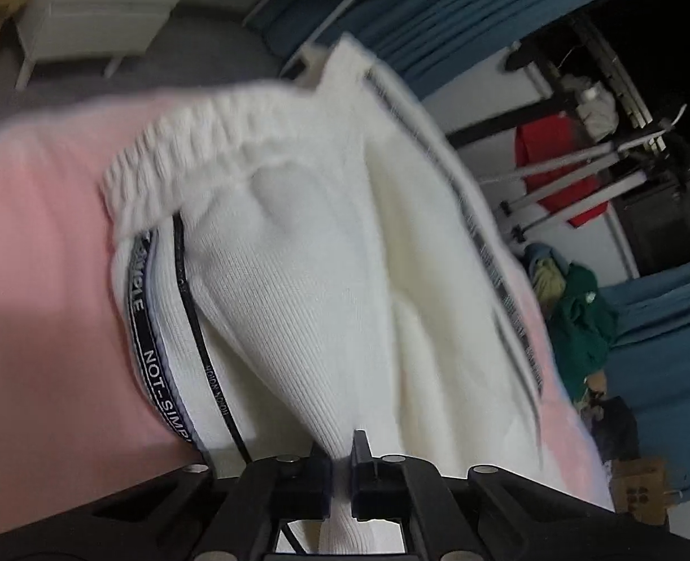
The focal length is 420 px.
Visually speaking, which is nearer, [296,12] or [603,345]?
[603,345]

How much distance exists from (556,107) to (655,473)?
163.6 cm

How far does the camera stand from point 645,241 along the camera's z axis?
1504 millimetres

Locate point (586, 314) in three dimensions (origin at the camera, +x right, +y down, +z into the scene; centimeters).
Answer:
(82.0, 9.2, 126.4)

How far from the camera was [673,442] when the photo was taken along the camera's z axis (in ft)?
4.827

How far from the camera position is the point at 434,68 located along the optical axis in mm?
1527

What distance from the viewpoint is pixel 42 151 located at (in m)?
0.169

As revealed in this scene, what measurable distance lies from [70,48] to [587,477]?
1439 mm

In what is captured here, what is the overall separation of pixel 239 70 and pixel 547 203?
4.009 ft

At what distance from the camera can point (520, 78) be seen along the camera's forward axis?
57.72 inches

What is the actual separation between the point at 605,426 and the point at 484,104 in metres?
1.345

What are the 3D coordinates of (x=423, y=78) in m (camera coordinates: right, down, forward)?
(0.313, -0.832, 1.559)

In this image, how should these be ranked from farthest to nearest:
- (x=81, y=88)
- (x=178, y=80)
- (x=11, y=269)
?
(x=178, y=80), (x=81, y=88), (x=11, y=269)

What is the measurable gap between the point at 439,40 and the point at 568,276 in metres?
1.031

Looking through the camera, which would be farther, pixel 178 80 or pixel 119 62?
pixel 178 80

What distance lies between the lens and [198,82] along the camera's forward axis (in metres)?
1.276

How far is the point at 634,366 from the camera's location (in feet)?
4.949

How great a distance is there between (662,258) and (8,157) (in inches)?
80.93

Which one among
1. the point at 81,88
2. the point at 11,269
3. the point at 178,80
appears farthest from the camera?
the point at 178,80

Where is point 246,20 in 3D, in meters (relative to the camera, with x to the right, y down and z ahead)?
(-0.445, -1.232, 1.657)

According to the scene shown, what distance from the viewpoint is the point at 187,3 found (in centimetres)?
137.9

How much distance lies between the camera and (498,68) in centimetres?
149.0

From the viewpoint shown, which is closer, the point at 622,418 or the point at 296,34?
the point at 622,418
